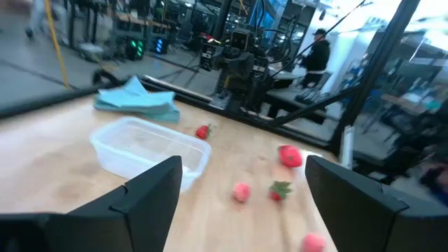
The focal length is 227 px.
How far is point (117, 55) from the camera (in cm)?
382.5
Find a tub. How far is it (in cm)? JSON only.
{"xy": [147, 151], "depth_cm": 42.9}
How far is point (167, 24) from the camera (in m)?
3.877
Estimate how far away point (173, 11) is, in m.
3.798
